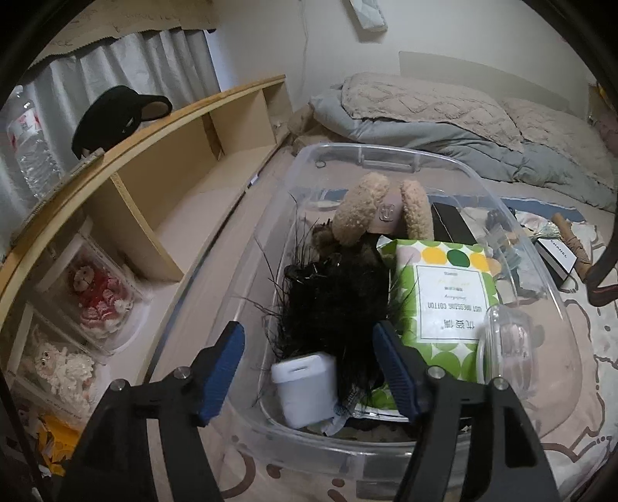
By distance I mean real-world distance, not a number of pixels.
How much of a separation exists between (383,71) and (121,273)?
123.7 centimetres

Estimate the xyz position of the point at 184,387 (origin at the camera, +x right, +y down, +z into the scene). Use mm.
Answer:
(-42, 43, 67)

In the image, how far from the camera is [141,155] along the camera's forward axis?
1.671 ft

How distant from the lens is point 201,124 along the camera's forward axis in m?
0.751

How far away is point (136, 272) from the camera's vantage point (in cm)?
42.7

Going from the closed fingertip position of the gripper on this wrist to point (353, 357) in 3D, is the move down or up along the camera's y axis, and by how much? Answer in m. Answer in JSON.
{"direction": "down", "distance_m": 0.033}

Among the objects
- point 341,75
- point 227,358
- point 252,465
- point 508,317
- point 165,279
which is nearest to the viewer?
point 227,358

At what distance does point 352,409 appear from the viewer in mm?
144

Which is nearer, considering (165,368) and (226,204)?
(165,368)

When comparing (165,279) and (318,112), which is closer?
(165,279)

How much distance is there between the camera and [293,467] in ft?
0.638

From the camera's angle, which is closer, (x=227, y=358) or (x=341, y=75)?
(x=227, y=358)

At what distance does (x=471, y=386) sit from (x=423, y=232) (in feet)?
0.671

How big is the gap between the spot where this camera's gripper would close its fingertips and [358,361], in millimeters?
59

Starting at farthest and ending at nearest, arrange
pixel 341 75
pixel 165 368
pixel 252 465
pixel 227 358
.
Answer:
1. pixel 341 75
2. pixel 165 368
3. pixel 252 465
4. pixel 227 358

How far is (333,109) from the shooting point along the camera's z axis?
61.6cm

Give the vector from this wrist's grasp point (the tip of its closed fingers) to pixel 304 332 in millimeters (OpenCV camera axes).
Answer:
(-2, 21, 61)

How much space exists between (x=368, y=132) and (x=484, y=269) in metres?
0.608

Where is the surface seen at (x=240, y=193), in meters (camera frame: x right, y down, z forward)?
(-0.190, -0.202, 0.632)

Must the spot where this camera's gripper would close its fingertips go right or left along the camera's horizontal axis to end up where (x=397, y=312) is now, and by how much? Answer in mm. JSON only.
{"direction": "right", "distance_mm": 72}

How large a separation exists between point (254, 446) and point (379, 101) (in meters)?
0.899

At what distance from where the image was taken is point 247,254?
0.165 meters

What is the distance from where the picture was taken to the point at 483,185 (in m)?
0.238

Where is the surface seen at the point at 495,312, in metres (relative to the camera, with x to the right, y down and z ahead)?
(0.145, 0.037, 0.137)

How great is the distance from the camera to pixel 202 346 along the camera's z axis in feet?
1.136

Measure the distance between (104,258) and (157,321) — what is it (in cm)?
15.1

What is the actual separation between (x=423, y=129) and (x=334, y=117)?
11.10 inches
